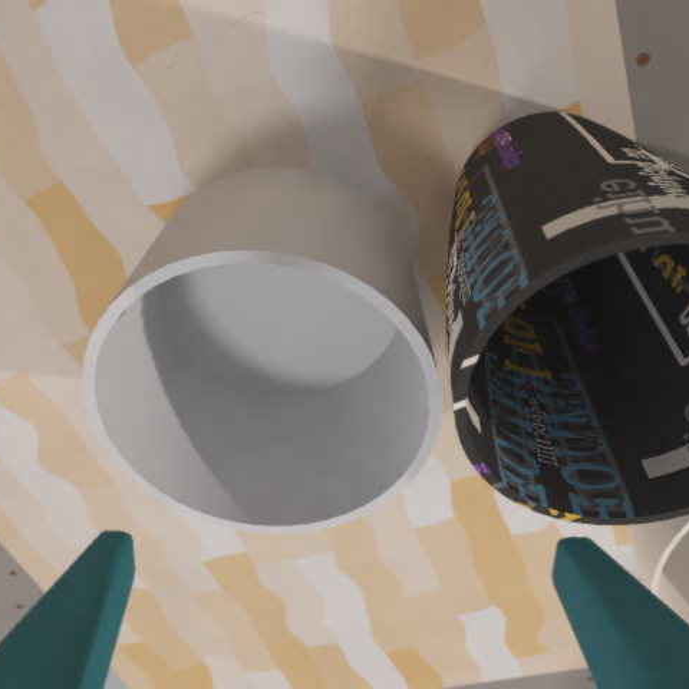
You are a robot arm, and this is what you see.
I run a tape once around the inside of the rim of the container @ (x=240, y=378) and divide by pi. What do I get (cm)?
9.4
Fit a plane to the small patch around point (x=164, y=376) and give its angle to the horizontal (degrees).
86
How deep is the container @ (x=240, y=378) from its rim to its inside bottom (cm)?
6.3
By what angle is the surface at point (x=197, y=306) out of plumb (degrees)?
90
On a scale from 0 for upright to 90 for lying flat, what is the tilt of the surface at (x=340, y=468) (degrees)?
3
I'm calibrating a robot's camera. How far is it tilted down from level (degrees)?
56
